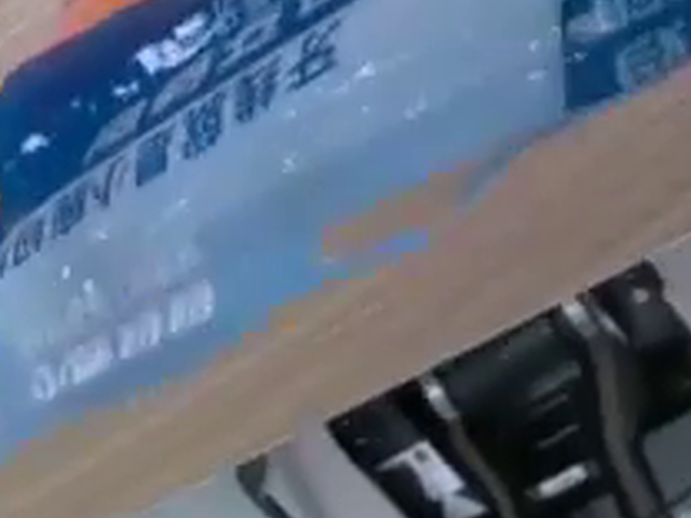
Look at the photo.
**In this picture, how far from the camera is the spot at pixel column 443, row 14 (millimetres)? Tell me briefly.**
130 millimetres, roughly.

**What's the range from the camera to the spot at pixel column 347, row 21 (millimetres)? Tell me briefly.**
About 139 millimetres from the camera.

**How far away does the spot at pixel column 48, row 107 sit from the point where this was shot (millimetres)? Tell me briefly.**
Approximately 171 millimetres.

**the spot at pixel column 84, row 94 or the spot at pixel column 423, row 134 nearer to camera
Tell me briefly.**
Going with the spot at pixel column 423, row 134.

**The spot at pixel column 456, row 257 vs the spot at pixel column 18, row 157, which is nearer the lens? Answer in a sentence.**
The spot at pixel column 18, row 157 is closest.

